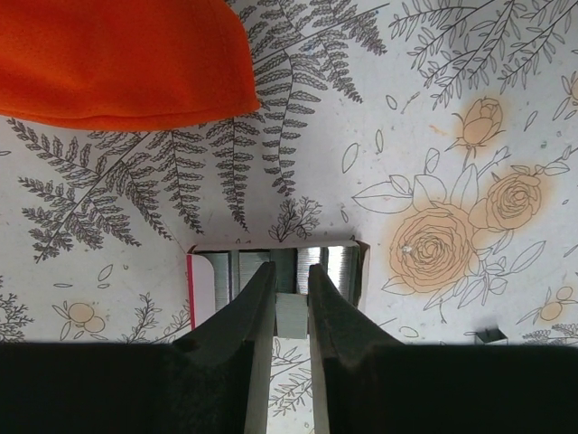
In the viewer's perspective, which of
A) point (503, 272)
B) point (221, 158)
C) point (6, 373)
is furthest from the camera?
point (503, 272)

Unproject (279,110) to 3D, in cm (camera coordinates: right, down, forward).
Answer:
(-0.3, -4.0, 14.6)

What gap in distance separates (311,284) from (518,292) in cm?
12.4

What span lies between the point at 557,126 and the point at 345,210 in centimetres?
9.6

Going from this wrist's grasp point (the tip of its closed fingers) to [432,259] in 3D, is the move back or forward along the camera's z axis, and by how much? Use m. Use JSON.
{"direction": "forward", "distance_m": 0.024}

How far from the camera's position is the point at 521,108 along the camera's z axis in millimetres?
155

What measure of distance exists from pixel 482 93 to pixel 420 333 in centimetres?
11.1

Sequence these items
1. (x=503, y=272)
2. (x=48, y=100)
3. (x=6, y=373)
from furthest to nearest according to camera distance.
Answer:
(x=503, y=272) > (x=48, y=100) > (x=6, y=373)

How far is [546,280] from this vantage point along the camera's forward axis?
183mm

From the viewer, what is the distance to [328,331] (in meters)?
0.082

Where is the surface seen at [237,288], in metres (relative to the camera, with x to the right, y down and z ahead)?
(-0.021, 0.029, 0.159)

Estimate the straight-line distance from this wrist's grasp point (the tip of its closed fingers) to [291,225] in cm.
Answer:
2.0

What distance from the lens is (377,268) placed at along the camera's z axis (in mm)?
171

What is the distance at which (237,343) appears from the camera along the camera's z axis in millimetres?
75

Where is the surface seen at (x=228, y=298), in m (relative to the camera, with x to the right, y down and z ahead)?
(-0.024, 0.033, 0.159)

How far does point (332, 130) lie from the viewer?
150 millimetres

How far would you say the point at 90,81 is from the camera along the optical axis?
12.6 cm

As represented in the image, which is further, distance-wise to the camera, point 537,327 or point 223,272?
point 537,327

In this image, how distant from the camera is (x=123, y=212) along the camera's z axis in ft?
0.498

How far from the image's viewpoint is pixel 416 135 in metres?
0.154

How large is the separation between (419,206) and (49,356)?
5.98 inches

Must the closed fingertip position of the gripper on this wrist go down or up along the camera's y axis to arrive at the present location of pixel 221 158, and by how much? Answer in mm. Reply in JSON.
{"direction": "up", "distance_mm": 42}

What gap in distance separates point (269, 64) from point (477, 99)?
83 millimetres

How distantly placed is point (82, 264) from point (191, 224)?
0.154ft

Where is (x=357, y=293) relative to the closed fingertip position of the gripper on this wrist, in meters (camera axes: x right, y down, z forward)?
(0.028, 0.013, 0.018)

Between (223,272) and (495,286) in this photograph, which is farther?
(495,286)

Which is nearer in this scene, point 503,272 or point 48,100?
point 48,100
